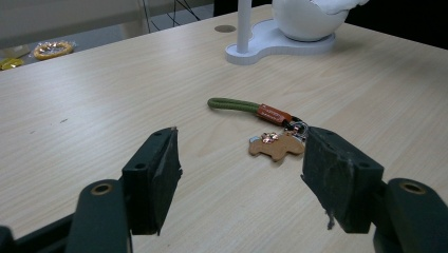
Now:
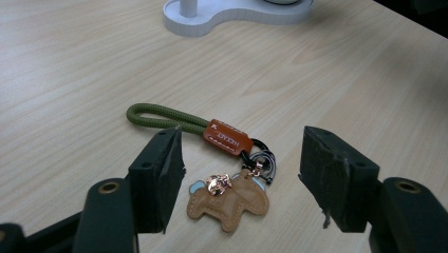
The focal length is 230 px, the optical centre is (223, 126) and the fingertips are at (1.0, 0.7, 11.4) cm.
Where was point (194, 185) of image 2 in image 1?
[253, 138]
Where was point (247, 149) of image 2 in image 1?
[288, 119]
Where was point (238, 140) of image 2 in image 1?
[282, 114]
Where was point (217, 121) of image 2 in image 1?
[265, 105]
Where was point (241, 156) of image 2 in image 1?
[283, 124]
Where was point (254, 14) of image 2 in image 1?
[288, 49]
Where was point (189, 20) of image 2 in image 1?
[243, 55]
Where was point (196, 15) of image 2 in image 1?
[247, 51]
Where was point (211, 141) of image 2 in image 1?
[263, 115]
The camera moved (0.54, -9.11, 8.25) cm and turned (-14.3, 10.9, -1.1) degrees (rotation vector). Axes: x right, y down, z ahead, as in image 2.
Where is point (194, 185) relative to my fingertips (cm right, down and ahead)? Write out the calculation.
Same point in image 1: (253, 138)
Lens distortion: small
Corrected for the turn = (253, 138) rotated by (14.3, -10.9, 1.1) degrees = (209, 80)
Shift in y = 80 - 185 = -105 px
Pixels from centre = 80 - 126 = -46 px
Depth = (focal length * move down - pixels from centre * move ahead) / shift = (230 * (-9.11) - (-46) * 8.25) / (-105) = (-2095.3 - (-379.5)) / (-105) = -1715.8 / (-105) = 16.3 cm
Right of the camera = (x - centre x) * depth / focal length = (194 - 223) * 16.3 / 230 = -2.1 cm
Down from the camera = (y - centre y) * depth / focal length = (185 - 126) * 16.3 / 230 = 4.2 cm
From the fingertips = (right, down, depth) - fingertips = (-2.1, 4.2, 16.3) - (1.0, 0.7, 11.4) = (-3.1, 3.5, 4.9) cm
Between the fingers? no
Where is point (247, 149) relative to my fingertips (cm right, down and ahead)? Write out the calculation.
Same point in image 1: (288, 119)
Lens distortion: small
Corrected for the turn = (288, 119) rotated by (14.3, -10.9, 1.1) degrees = (245, 62)
Shift in y = 62 - 149 = -87 px
Pixels from centre = 62 - 126 = -64 px
Depth = (focal length * move down - pixels from centre * move ahead) / shift = (230 * (-9.11) - (-64) * 8.25) / (-87) = (-2095.3 - (-528)) / (-87) = -1567.3 / (-87) = 18.0 cm
Right of the camera = (x - centre x) * depth / focal length = (247 - 223) * 18.0 / 230 = 1.9 cm
Down from the camera = (y - centre y) * depth / focal length = (149 - 126) * 18.0 / 230 = 1.8 cm
From the fingertips = (right, down, depth) - fingertips = (1.9, 1.8, 18.0) - (1.0, 0.7, 11.4) = (0.9, 1.1, 6.6) cm
Between the fingers? no
